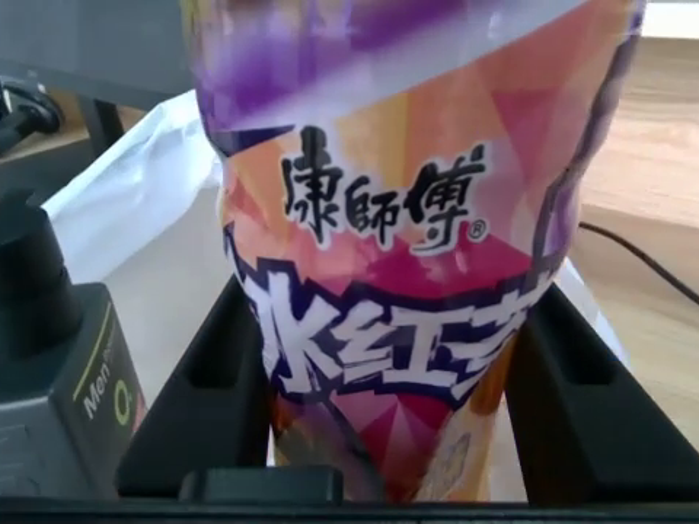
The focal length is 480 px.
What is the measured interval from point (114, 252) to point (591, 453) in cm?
19.1

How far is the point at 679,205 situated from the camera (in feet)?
1.299

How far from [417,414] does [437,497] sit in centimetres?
2.7

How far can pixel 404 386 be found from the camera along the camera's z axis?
76 mm

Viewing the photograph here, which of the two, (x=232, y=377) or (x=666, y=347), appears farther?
(x=666, y=347)

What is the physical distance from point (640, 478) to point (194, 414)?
0.064 meters

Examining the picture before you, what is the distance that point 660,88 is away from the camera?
0.362 m

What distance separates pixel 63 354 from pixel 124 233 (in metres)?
0.083

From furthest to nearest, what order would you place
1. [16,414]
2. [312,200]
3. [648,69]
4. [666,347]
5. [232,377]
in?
[648,69], [666,347], [16,414], [232,377], [312,200]

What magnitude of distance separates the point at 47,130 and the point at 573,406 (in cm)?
76.5

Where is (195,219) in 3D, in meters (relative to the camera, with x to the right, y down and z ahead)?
(-0.073, -0.020, 0.223)

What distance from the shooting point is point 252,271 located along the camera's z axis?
0.237 ft

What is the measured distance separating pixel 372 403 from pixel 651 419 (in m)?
0.043

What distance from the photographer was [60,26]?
0.433 meters

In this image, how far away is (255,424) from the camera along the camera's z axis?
8.0 cm

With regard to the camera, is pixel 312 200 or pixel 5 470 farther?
pixel 5 470

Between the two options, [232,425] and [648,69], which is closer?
[232,425]

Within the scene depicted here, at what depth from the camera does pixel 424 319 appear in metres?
0.069

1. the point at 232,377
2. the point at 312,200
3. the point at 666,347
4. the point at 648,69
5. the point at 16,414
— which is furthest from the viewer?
the point at 648,69

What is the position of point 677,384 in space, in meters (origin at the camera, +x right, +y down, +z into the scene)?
(0.177, 0.066, 0.252)

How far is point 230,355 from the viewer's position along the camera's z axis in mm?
89

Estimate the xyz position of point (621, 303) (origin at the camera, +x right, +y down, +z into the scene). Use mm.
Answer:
(179, 28, 310)

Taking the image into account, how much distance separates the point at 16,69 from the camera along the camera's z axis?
0.495 meters
